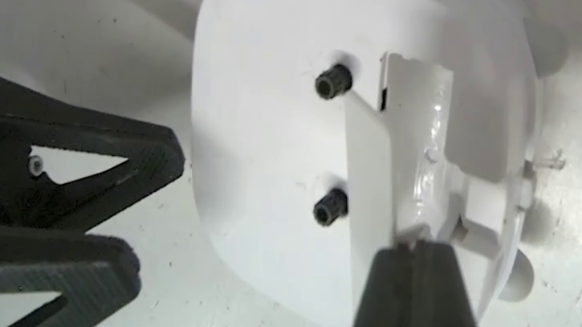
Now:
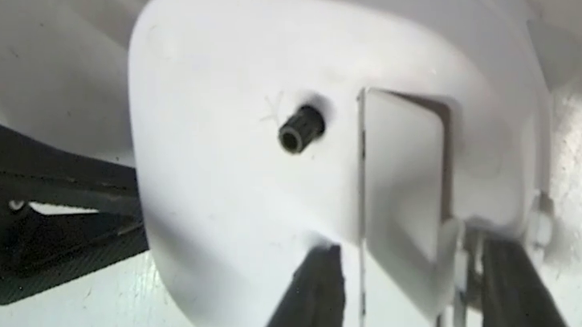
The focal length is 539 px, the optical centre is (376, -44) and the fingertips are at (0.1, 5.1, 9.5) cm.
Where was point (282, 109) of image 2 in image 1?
[319, 66]
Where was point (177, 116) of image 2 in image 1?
[231, 70]
